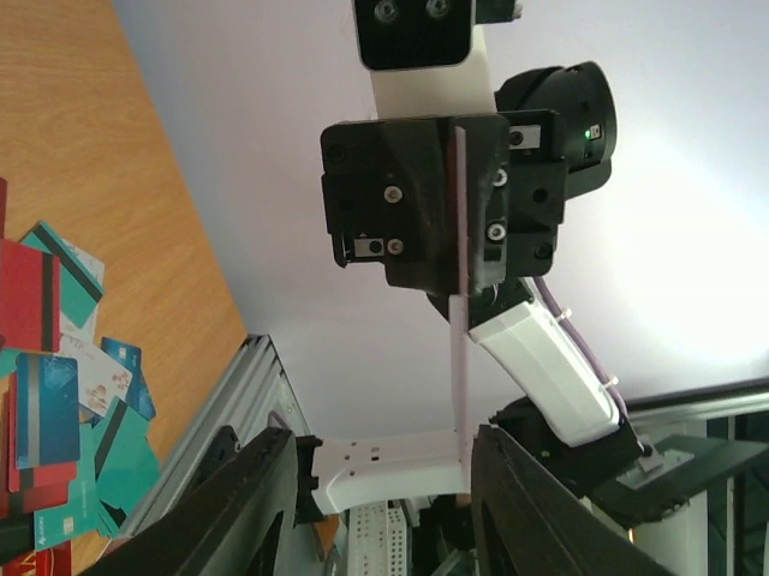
Q: For alignment with the red VIP card near [54, 474], how much vertical motion in the tool frame does the gripper need?
A: 216 mm up
B: 216 mm down
A: B
Q: How far forward, along the gripper's axis, is the white card near [102, 378] from the tips of the jaws?
A: 394 mm
B: 566 mm
C: 273 mm
D: 190 mm
A: C
Q: Going 90 mm along the direction the fingers point: short of the red VIP card near [54, 474] still?
A: No
B: Yes
A: B
Q: In the left-right direction, how far is the red VIP card near [54, 474] from the fingers?
A: 255 mm to the left
B: 255 mm to the right
A: A
Q: What is the lateral distance, with direction, from the gripper tips to the white card near [102, 378]?
A: 261 mm to the right
B: 261 mm to the left
A: B
